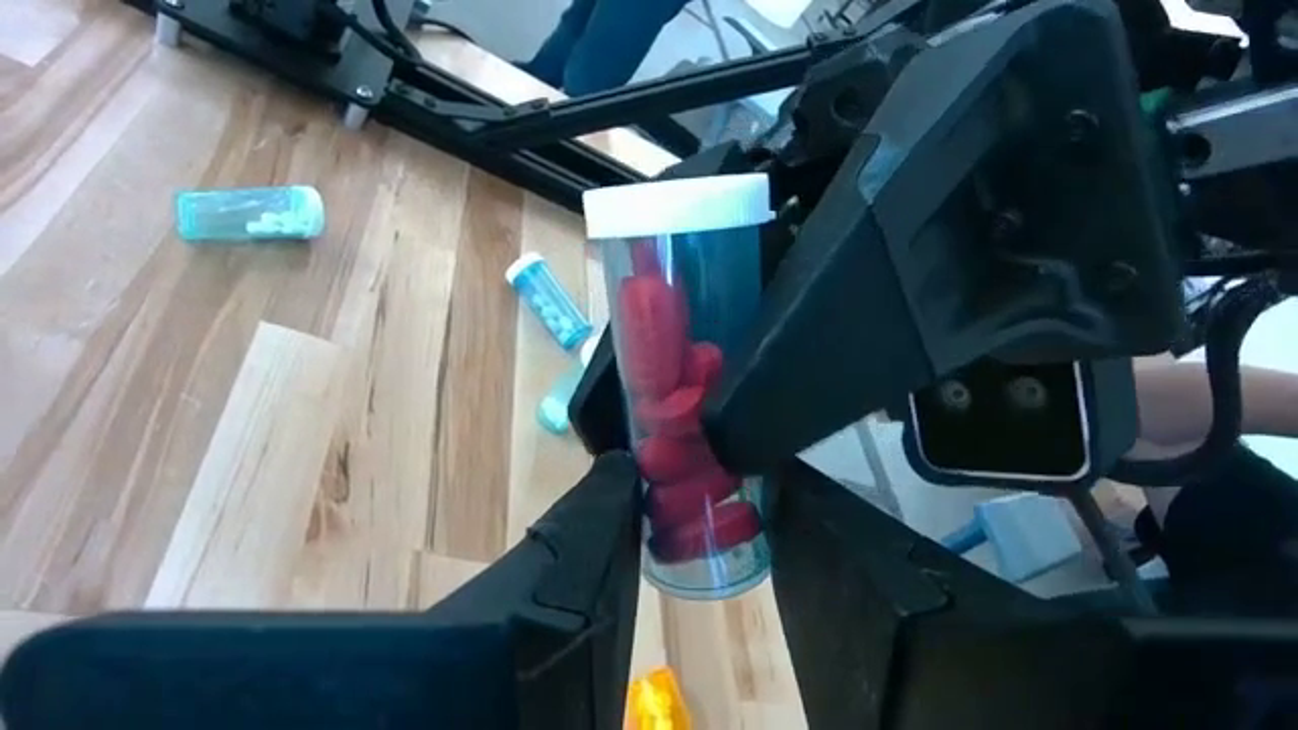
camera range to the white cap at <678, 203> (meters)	0.093
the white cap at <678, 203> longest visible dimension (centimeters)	2.7
